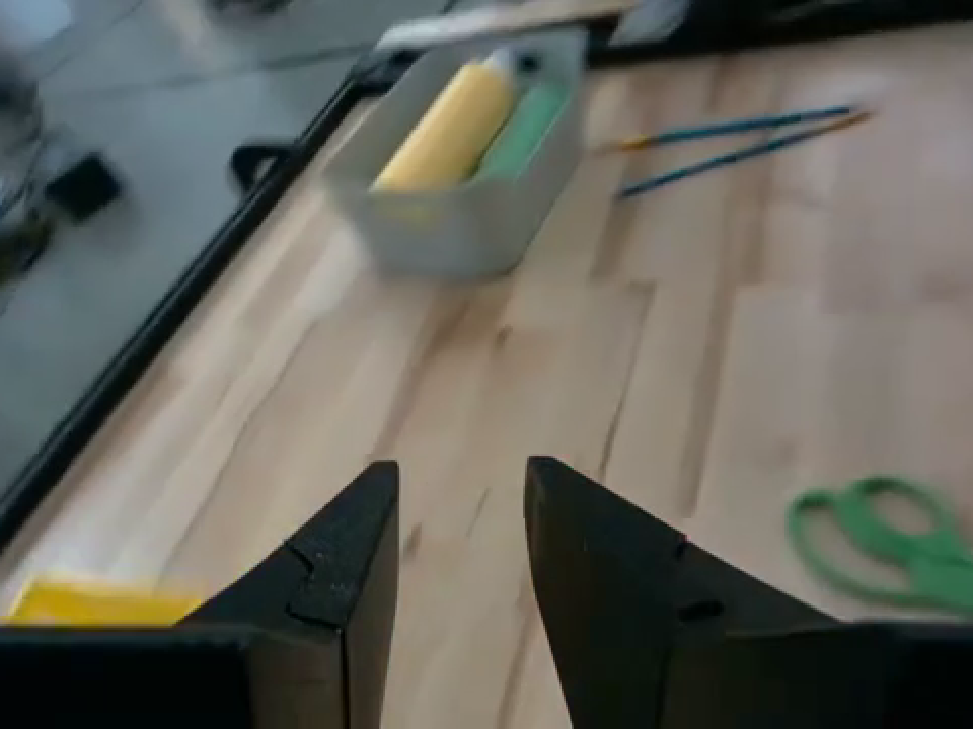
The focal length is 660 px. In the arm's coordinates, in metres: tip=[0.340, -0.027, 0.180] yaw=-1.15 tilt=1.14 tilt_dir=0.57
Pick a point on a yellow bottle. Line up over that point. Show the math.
Yellow bottle: pixel (438, 154)
Where the gripper would land: below the image
Error right in the image ~ -0.027 m
Error up in the image ~ 0.349 m
Image right, in the arm's axes = (cos(yaw), sin(yaw)) = (cos(-1.15), sin(-1.15)) = (0.408, -0.913)
Image up, in the arm's axes = (-sin(yaw), cos(yaw)) = (0.913, 0.408)
Move = error right * image right + error up * image up = -0.027 * (0.408, -0.913) + 0.349 * (0.913, 0.408) = (0.308, 0.167) m
Goal = tip + move = (0.340, -0.027) + (0.308, 0.167) = (0.648, 0.140) m
Length of the move = sqrt(0.308**2 + 0.167**2) = 0.350 m
Lined up before the move (within 0.02 m)? 0.350 >= 0.02, so no
